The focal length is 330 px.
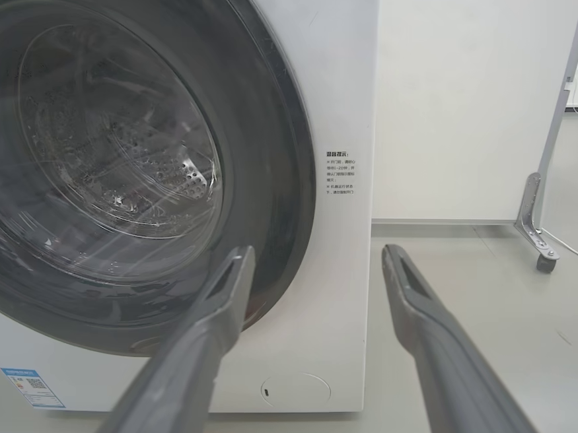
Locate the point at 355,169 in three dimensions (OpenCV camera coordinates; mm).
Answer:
(72, -50, 351)

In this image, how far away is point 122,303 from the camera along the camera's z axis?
437mm

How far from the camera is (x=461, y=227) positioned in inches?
47.46

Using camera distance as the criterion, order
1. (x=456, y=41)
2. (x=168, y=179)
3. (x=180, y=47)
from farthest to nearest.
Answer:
(x=456, y=41), (x=168, y=179), (x=180, y=47)

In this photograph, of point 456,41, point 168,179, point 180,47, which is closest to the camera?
point 180,47

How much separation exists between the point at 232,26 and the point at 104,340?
1.343 ft

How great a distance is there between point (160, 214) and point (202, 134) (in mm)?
132

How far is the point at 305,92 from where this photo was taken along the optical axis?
32.4 cm

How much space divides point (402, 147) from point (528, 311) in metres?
0.580

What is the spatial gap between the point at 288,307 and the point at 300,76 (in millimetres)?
283

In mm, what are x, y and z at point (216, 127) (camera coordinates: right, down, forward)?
(-68, -84, 330)

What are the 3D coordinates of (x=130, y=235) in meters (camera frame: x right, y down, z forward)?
(-0.208, 0.027, 0.456)

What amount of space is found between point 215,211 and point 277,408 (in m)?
0.380

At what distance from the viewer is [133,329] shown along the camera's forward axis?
432 mm

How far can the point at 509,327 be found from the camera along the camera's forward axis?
71.1 cm

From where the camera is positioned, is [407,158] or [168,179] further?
[407,158]

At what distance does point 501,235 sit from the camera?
1.110 meters

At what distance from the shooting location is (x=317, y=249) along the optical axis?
397mm

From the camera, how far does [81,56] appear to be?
0.361m

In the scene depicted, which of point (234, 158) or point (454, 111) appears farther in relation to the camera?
point (454, 111)

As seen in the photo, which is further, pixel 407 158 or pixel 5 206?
pixel 407 158

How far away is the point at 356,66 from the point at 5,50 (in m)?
0.344

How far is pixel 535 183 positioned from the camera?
933mm
